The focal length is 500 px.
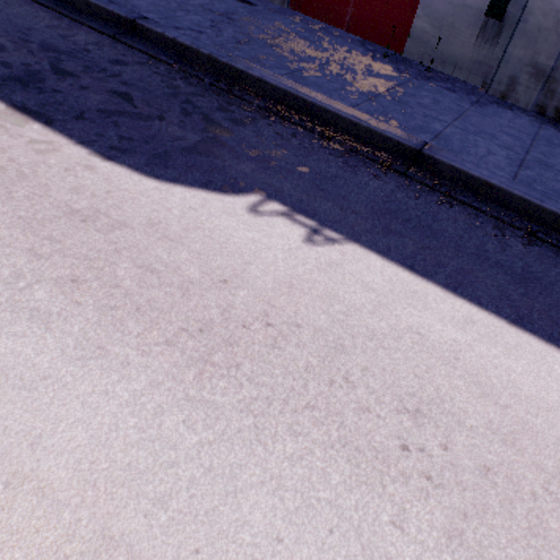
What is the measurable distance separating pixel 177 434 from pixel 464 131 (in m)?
6.46

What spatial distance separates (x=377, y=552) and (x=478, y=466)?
37.4 inches

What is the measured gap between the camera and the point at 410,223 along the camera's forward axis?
5456 mm

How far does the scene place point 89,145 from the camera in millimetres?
5285

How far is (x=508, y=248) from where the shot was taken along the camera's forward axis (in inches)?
216

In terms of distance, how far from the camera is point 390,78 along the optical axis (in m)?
8.84

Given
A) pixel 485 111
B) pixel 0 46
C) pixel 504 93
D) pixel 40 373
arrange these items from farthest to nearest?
pixel 504 93
pixel 485 111
pixel 0 46
pixel 40 373

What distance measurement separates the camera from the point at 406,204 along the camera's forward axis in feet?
18.9

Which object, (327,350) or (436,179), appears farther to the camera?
(436,179)

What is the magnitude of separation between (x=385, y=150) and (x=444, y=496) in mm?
4806

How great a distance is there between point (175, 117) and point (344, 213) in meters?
2.51

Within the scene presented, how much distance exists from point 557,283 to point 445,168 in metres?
2.13

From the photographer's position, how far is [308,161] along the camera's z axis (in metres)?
6.08

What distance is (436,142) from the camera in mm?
6810

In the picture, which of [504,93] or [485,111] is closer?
[485,111]

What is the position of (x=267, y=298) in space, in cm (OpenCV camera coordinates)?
(-8, 14, 406)

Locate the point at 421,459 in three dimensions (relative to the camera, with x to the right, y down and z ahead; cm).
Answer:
(91, 113, 319)

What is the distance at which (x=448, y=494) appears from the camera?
304 cm

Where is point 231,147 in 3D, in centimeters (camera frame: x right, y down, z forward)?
(-54, -157, 593)

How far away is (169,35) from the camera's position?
777 centimetres

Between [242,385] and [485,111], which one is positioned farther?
[485,111]

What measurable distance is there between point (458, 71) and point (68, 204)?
28.3ft

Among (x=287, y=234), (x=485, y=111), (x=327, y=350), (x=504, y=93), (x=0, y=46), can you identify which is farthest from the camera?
(x=504, y=93)
